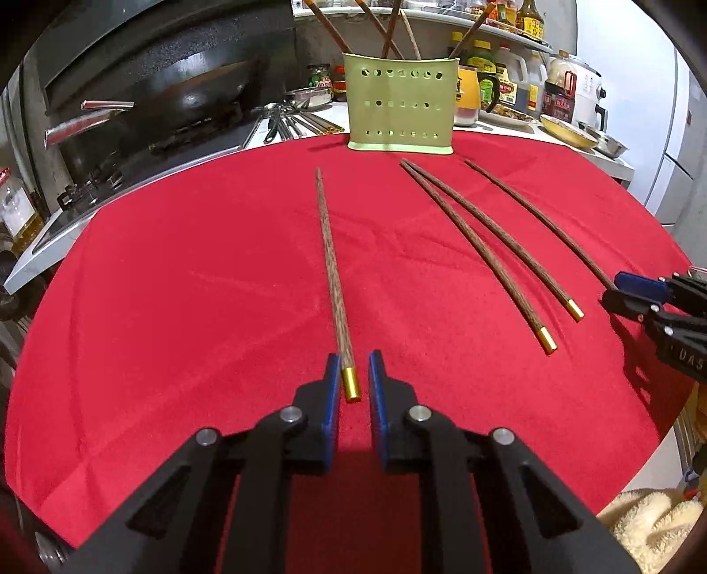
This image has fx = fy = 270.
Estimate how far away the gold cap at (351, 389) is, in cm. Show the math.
Physical size: about 1.7 cm
Endpoints: (346, 367), (354, 402)
Size in pixels = sqrt((354 - 346)^2 + (402 - 367)^2) = 36 px
Distance from the camera = focal length * physical size / size in pixels = 270 * 1.7 / 36 = 12.8 cm
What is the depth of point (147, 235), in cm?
23.0
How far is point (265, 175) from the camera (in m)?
0.282
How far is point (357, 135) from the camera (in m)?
0.306
